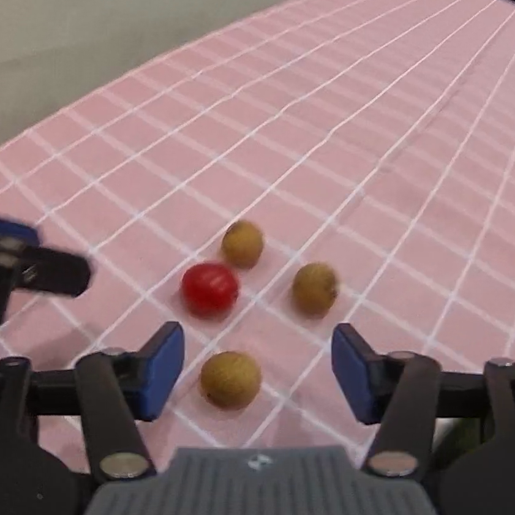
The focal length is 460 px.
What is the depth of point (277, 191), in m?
0.303
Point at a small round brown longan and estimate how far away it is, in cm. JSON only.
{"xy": [231, 376], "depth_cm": 19.5}
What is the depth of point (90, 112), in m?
0.350
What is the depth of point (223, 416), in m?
0.201
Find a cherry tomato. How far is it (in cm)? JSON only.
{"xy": [210, 288], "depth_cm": 22.7}
